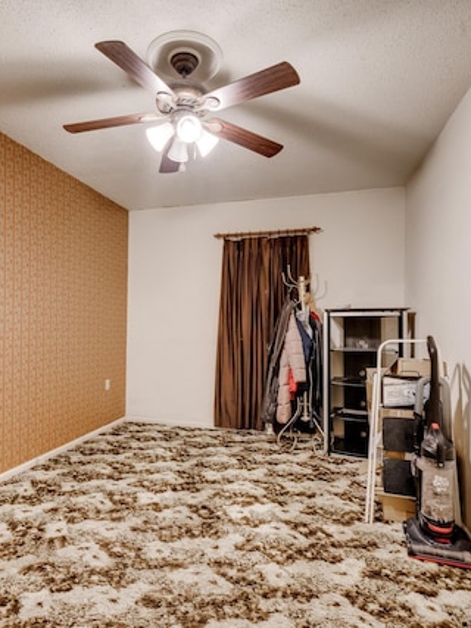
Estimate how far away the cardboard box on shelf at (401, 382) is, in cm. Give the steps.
Endpoints: (364, 374), (429, 374)
Physical span ≈ 38.8 cm
Span in the image = 429 - 364 = 65 px
Focal length ≈ 410 px
Depth = focal length × physical span / span in the image = 410 × 38.8 / 65 = 244.7 cm
